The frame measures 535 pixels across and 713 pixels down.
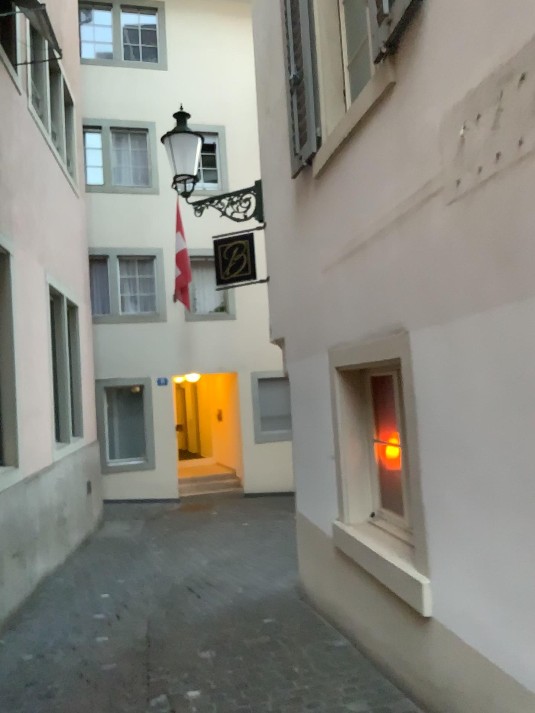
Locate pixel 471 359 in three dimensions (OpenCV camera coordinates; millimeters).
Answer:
(805, 42, 2365)

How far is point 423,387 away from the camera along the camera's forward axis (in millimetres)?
2785

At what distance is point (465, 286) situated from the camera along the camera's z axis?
2.38m

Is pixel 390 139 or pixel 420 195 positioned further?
pixel 390 139

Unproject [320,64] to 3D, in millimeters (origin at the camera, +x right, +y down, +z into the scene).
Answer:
(376, -1978, 4172)

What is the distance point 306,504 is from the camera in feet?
15.6

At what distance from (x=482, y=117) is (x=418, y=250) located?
28.0 inches

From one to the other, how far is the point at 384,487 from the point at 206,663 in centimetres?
159

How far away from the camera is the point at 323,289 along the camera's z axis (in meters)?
4.23

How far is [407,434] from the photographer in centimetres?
300

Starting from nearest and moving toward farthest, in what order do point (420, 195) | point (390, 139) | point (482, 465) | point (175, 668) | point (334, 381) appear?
1. point (482, 465)
2. point (420, 195)
3. point (390, 139)
4. point (175, 668)
5. point (334, 381)

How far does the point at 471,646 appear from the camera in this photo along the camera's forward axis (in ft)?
7.99

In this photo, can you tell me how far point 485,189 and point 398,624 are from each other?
2.22 metres

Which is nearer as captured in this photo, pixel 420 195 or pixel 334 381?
pixel 420 195

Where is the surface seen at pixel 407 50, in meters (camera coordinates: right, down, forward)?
(0.66, -1.40, 2.82)

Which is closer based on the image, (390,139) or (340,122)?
(390,139)

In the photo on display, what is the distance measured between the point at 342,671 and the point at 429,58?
327cm

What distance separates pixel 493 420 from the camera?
222 cm

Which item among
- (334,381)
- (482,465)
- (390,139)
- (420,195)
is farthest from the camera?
(334,381)

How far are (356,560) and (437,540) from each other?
106 cm

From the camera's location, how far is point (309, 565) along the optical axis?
4.83 metres

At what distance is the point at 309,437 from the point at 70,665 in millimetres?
2260

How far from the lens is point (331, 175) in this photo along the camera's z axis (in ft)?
13.2
